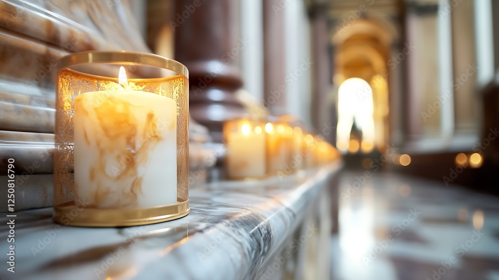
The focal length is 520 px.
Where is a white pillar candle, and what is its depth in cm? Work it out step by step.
Pixel: (124, 149)
Edges: (118, 91), (132, 207)
Span in pixels = √((132 − 118)² + (207 − 91)²) = 117 px
Real span ≈ 8.9 cm
Depth = focal length × real span ÷ span in pixels = 520 × 8.9 ÷ 117 = 39.6 cm
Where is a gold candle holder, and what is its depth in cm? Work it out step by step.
Pixel: (121, 139)
Edges: (118, 225), (124, 52)
Span in pixels = √((124 − 118)² + (225 − 52)²) = 173 px
Real span ≈ 13.3 cm
Depth = focal length × real span ÷ span in pixels = 520 × 13.3 ÷ 173 = 40.0 cm
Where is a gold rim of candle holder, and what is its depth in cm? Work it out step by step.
Pixel: (118, 214)
Edges: (53, 217), (188, 212)
Span in pixels = √((188 − 53)² + (217 − 212)²) = 135 px
Real span ≈ 10.2 cm
Depth = focal length × real span ÷ span in pixels = 520 × 10.2 ÷ 135 = 39.3 cm
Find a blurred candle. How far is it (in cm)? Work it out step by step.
Pixel: (245, 151)
Edges: (245, 177), (246, 120)
Span in pixels = √((246 − 245)² + (177 − 120)²) = 57 px
Real span ≈ 8.8 cm
Depth = focal length × real span ÷ span in pixels = 520 × 8.8 ÷ 57 = 80.3 cm
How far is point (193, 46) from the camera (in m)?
0.95
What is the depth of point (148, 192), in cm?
39.8
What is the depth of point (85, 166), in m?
0.40
